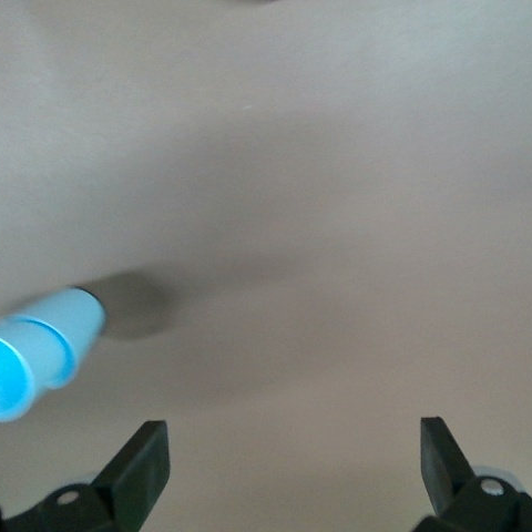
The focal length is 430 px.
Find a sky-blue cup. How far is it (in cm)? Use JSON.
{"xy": [30, 354], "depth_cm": 32.6}
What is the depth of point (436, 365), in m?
0.491
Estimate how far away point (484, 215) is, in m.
0.424
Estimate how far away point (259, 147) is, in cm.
39.5
